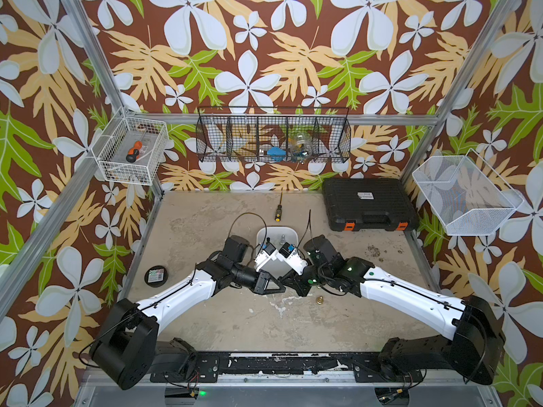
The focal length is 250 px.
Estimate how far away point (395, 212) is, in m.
1.06
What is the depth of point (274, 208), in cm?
116.6
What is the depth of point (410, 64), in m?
0.82
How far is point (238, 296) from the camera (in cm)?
90.9
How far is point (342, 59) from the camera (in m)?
0.81
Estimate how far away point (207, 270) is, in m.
0.62
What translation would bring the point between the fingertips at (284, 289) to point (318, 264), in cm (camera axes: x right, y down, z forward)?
7.8, -9.5, -10.7
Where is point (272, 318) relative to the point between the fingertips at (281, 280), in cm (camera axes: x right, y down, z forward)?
-2.7, 14.9, 7.6
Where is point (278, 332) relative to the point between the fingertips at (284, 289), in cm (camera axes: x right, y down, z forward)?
-1.5, 16.8, 8.7
